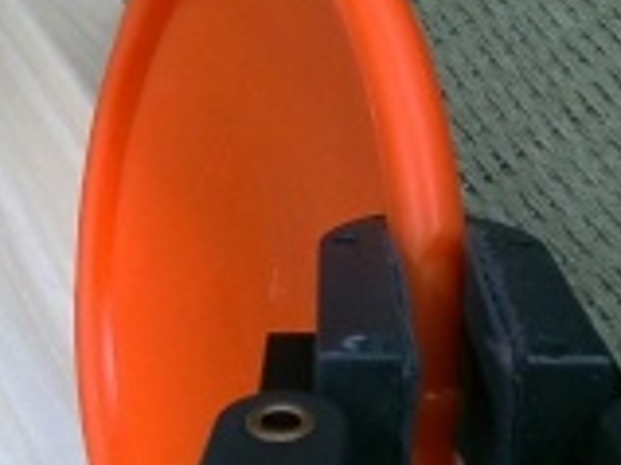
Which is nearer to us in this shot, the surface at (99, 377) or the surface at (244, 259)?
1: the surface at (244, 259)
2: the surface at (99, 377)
1
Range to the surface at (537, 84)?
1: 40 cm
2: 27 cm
1
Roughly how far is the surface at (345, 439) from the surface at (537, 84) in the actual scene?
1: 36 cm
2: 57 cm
1
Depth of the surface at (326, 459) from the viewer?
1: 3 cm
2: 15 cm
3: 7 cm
3
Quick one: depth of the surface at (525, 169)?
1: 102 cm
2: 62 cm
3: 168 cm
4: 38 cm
4
